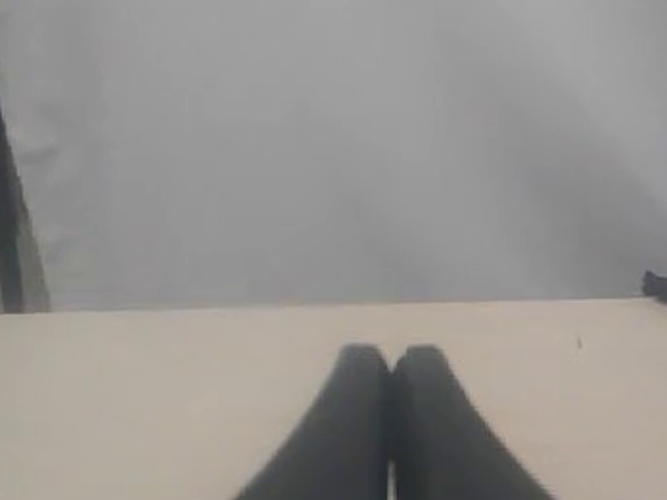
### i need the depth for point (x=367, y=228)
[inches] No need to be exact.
about 37 inches

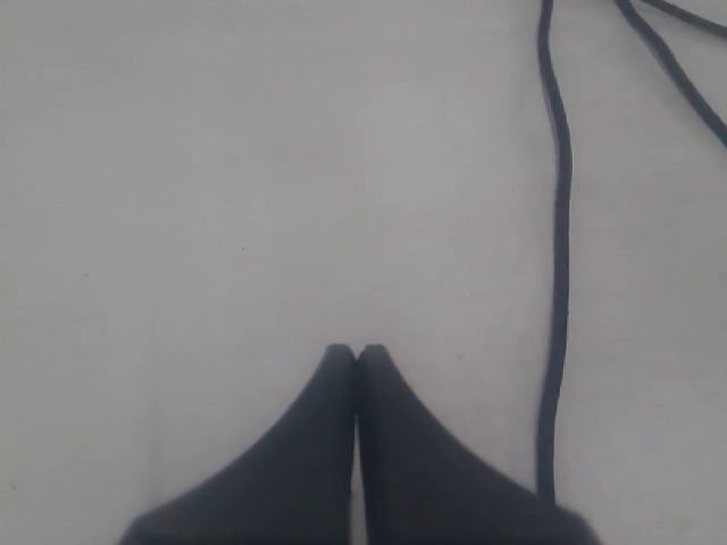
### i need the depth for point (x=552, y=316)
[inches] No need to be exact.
about 11 inches

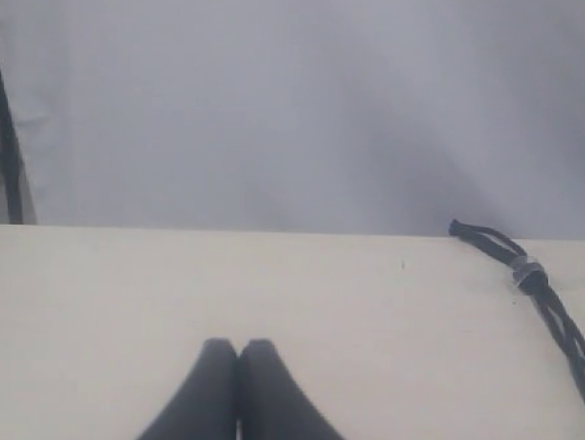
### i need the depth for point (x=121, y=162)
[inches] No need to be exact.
about 35 inches

